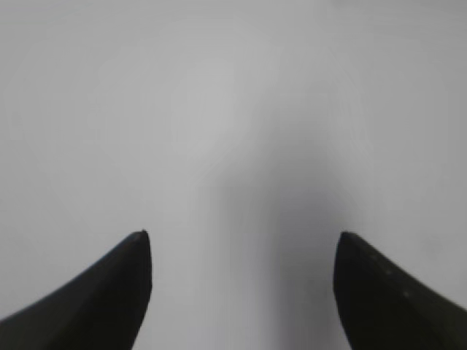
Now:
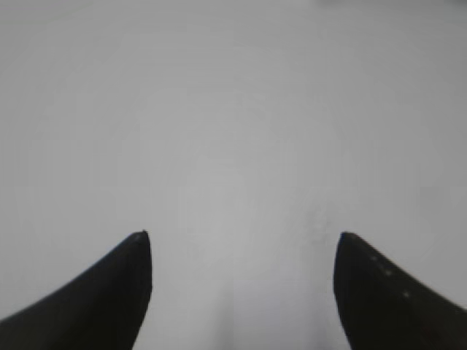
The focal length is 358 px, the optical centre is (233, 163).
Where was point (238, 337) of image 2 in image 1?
out of view
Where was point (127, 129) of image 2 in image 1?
[126, 218]
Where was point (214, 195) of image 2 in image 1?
[225, 280]
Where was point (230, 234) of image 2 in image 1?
[243, 316]
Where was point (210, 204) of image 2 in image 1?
[221, 290]
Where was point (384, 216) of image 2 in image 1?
hidden
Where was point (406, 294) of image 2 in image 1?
on the gripper
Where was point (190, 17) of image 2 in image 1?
[174, 66]
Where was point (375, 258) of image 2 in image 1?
on the gripper
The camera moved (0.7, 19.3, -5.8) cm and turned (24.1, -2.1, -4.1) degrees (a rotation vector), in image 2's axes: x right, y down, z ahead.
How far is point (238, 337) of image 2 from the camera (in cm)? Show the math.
Same point in image 1: out of view, so can't triangulate
Depth by eye ~ 26.2 cm
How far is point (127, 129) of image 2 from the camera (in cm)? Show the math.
Same point in image 1: (126, 218)
Lens distortion: small
Without the rotation = (126, 218) rotated by (-24.1, 2.1, 4.1) degrees = (113, 383)
Disparity in y = 383 - 129 = 254 px
Pixels from centre = 383 - 163 = 220 px
Depth = (focal length * move down - pixels from centre * move ahead) / disparity = (358 * 19.3 - 220 * (-5.8)) / 254 = (6909.4 - (-1276)) / 254 = 8185.4 / 254 = 32.2 cm
